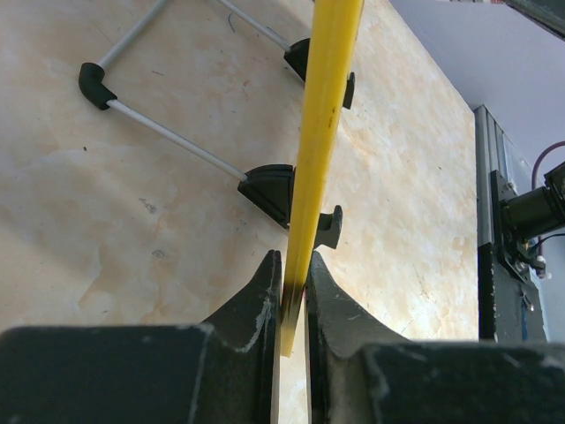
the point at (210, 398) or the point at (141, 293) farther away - The point at (141, 293).
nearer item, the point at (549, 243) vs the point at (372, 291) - The point at (372, 291).
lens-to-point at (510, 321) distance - 0.41 metres.
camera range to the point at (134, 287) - 0.17 metres.
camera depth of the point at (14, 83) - 0.18 metres.
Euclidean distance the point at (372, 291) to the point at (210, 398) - 0.26 metres.
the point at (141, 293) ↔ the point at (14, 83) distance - 0.11 metres.
